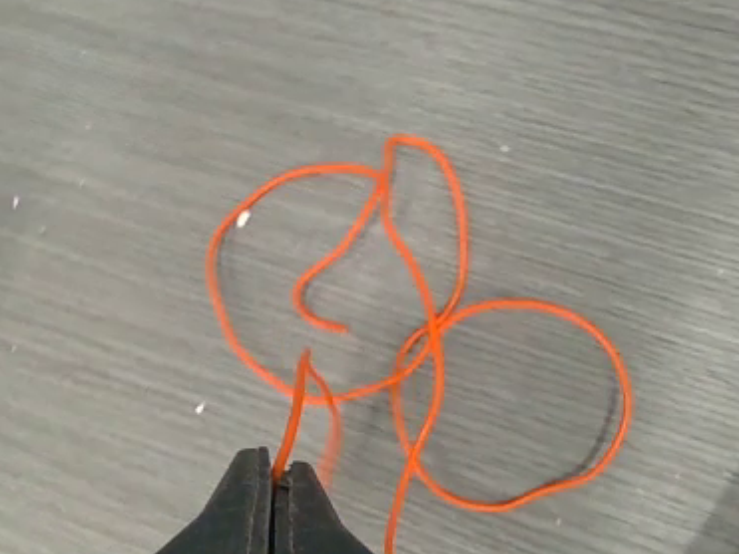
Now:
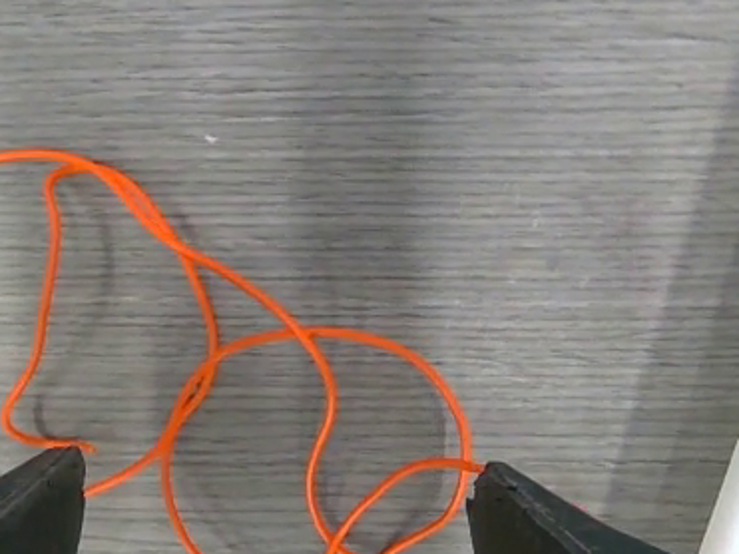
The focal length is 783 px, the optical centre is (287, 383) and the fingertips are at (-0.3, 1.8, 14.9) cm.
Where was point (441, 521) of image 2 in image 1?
[584, 477]
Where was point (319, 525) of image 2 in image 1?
[488, 448]
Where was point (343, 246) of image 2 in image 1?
[573, 247]
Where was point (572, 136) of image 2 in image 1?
out of view
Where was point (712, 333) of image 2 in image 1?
out of view
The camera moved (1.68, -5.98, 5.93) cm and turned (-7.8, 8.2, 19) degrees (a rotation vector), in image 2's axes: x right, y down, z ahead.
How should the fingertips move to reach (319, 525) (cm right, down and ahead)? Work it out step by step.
Match in image 1: (488, 448)
Lens distortion: small
Without the rotation = (488, 448) rotated by (7.8, -8.2, -19) degrees = (367, 293)
Parallax in y = 293 - 525 = -232 px
Pixels from centre = 293 - 383 = -90 px
Depth = (focal length × move down - pixels from centre × move ahead) / parallax = (783 × (-5.98) - (-90) × 5.93) / (-232) = (-4682.34 - (-533.7)) / (-232) = -4148.64 / (-232) = 17.9 cm
Right of the camera = (x - centre x) × depth / focal length = (319 - 287) × 17.9 / 783 = 0.7 cm
Down from the camera = (y - centre y) × depth / focal length = (525 - 383) × 17.9 / 783 = 3.2 cm
From the fingertips = (right, down, depth) - fingertips = (0.7, 3.2, 17.9) - (-0.3, 1.8, 14.9) = (1.0, 1.4, 3.0) cm
Would the fingertips close on that exact spot? no
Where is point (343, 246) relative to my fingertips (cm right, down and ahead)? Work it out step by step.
Match in image 1: (573, 247)
Lens distortion: small
Without the rotation = (573, 247) rotated by (7.8, -8.2, -19) degrees = (385, 74)
Parallax in y = 74 - 246 = -172 px
Pixels from centre = 74 - 383 = -309 px
Depth = (focal length × move down - pixels from centre × move ahead) / parallax = (783 × (-5.98) - (-309) × 5.93) / (-172) = (-4682.34 - (-1832.37)) / (-172) = -2849.97 / (-172) = 16.6 cm
Right of the camera = (x - centre x) × depth / focal length = (343 - 287) × 16.6 / 783 = 1.2 cm
Down from the camera = (y - centre y) × depth / focal length = (246 - 383) × 16.6 / 783 = -2.9 cm
From the fingertips = (right, down, depth) - fingertips = (1.2, -2.9, 16.6) - (-0.3, 1.8, 14.9) = (1.5, -4.7, 1.7) cm
Would the fingertips close on that exact spot? no
